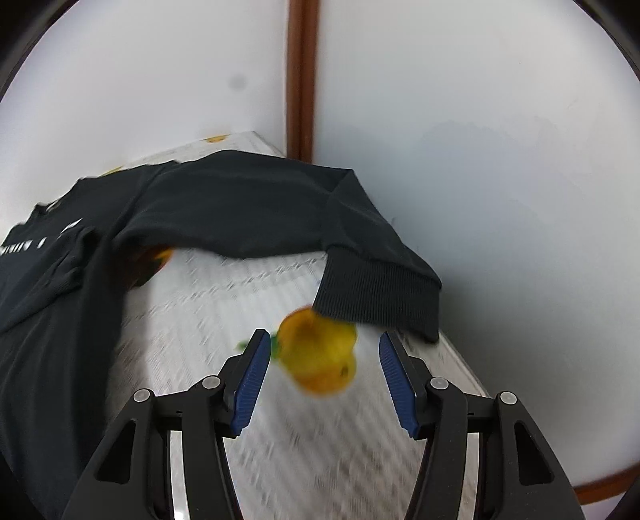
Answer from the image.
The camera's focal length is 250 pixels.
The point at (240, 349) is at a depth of 5.6 inches.
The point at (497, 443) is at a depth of 1.8 inches.
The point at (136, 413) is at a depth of 2.0 inches.
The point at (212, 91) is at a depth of 14.2 inches.
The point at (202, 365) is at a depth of 5.2 inches.
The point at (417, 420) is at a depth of 2.5 inches.
